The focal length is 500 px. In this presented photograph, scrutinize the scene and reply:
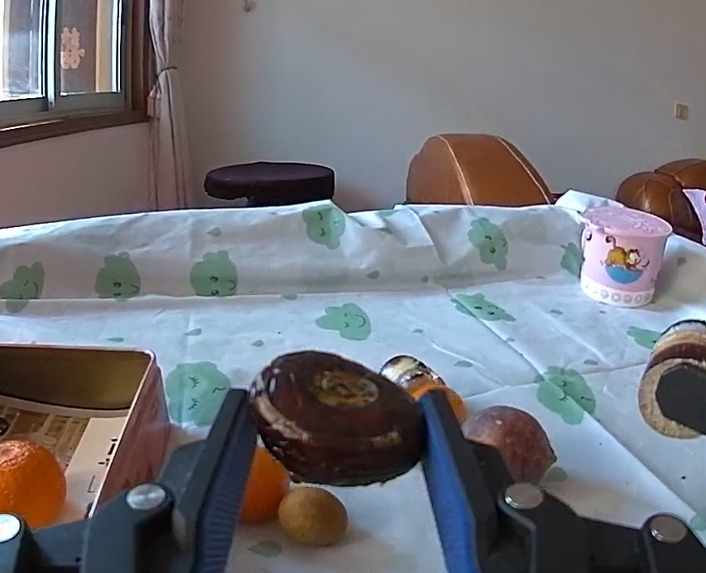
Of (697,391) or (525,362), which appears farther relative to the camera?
(525,362)

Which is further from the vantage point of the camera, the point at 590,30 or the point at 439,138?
the point at 590,30

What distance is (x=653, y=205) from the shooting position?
213.9cm

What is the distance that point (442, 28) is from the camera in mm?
2300

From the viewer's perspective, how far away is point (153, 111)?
217.8cm

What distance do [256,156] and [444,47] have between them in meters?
1.159

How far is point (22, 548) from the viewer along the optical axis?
0.060m

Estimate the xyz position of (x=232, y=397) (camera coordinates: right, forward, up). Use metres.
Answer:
(-0.028, 0.110, -0.026)

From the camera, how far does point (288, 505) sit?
19.3 cm

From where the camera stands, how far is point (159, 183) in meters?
2.302

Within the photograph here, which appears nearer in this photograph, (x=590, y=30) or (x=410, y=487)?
(x=410, y=487)

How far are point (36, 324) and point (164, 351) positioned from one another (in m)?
0.128

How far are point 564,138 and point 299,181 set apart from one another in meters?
1.483

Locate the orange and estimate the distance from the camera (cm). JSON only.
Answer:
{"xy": [19, 477], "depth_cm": 16.7}

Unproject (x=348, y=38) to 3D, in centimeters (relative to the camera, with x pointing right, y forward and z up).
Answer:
(-1.7, 234.6, 128.6)

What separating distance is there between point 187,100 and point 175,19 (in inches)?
19.91

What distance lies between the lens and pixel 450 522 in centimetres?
8.3

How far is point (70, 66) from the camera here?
5.571 feet

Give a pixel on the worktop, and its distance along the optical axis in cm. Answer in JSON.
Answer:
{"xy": [512, 315], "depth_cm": 43.3}
